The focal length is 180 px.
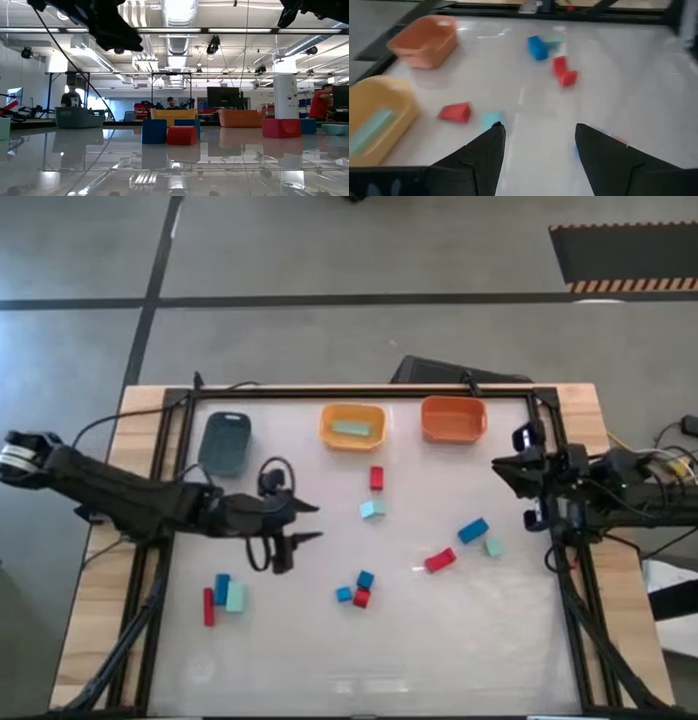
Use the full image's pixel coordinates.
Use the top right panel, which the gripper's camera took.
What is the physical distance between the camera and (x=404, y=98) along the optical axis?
1.085ft

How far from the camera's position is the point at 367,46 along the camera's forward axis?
6.456 ft

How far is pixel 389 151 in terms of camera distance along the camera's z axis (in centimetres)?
28.3

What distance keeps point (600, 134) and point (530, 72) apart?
0.32m

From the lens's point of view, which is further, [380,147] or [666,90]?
[666,90]

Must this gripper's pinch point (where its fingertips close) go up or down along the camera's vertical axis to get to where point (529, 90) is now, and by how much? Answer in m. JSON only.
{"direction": "up", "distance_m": 0.039}

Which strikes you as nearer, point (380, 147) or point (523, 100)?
point (380, 147)

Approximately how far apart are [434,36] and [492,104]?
0.983ft

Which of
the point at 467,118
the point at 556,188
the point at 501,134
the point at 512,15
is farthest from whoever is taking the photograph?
the point at 512,15

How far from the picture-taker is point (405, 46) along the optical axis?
16.44 inches

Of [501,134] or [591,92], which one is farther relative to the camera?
[591,92]

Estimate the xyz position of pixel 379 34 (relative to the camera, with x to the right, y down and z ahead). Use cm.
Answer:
(-178.1, -80.2, 213.2)

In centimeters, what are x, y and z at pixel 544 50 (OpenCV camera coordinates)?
(4.4, -11.3, 40.9)

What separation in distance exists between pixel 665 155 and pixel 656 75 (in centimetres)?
19.5

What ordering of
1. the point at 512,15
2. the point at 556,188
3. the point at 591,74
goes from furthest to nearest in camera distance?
the point at 512,15 > the point at 591,74 > the point at 556,188

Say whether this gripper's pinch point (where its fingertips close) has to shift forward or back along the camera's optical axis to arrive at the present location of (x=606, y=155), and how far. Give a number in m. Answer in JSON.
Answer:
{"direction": "back", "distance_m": 0.036}

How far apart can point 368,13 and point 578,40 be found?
3.27 m

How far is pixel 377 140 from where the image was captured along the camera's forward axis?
0.29 meters

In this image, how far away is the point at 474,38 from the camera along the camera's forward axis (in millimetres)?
498

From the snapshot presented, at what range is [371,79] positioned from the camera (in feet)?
1.01

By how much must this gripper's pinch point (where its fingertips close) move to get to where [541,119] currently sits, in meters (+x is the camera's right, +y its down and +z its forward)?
(0.020, 0.017, 0.207)

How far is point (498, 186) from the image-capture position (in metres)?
0.25

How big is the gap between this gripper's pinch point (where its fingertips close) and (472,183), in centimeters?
6.0

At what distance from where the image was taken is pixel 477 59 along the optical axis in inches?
17.11

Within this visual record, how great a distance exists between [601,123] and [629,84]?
12.6 centimetres

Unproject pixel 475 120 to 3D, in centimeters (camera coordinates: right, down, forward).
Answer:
(-8.9, 3.7, 32.0)

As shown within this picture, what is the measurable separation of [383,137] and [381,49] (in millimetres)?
2262
